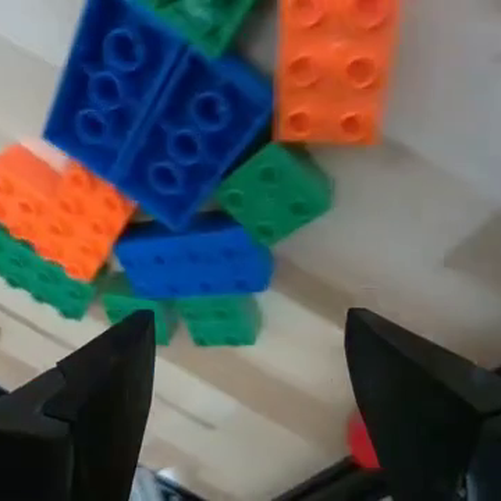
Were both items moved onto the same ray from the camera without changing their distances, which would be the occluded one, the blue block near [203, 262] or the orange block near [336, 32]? the blue block
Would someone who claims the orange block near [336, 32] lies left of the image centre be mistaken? yes
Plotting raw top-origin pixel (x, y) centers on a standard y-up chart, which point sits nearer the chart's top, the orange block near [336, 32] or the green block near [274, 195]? the green block
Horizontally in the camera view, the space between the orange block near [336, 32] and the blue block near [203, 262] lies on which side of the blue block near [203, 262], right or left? right
